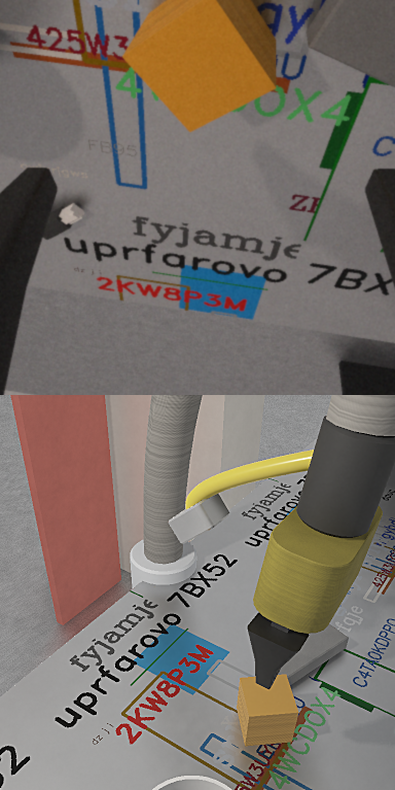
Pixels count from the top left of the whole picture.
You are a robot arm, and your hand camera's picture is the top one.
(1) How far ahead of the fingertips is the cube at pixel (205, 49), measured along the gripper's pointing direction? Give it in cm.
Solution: 5.6 cm.
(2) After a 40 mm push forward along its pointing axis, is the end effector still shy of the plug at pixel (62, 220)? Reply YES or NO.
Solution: YES.
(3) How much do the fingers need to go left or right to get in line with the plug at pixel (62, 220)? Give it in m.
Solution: 0.114 m to the left.
